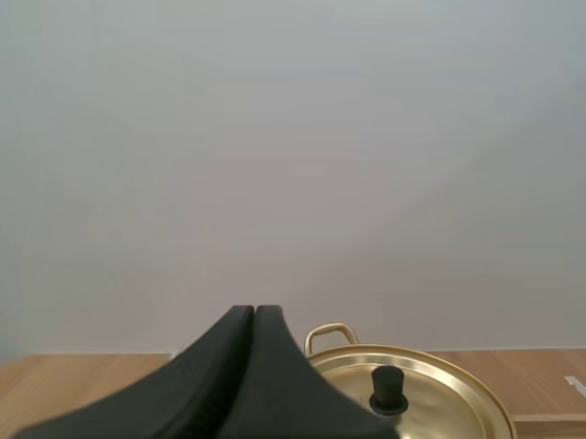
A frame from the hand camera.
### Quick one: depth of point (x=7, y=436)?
37.5 centimeters.

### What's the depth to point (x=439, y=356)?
49.4 centimeters.

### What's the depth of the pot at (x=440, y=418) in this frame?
28.3 centimeters.

